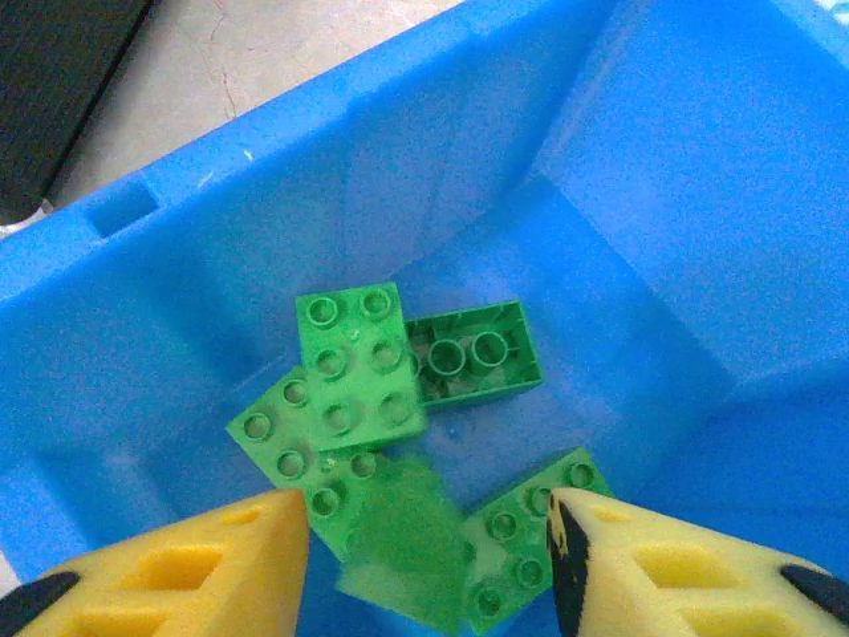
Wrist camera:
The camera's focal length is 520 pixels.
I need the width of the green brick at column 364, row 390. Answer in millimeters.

Looks like 31 millimeters.

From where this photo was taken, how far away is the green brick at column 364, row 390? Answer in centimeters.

15.3 centimeters.

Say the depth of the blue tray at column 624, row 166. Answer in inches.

7.8 inches.

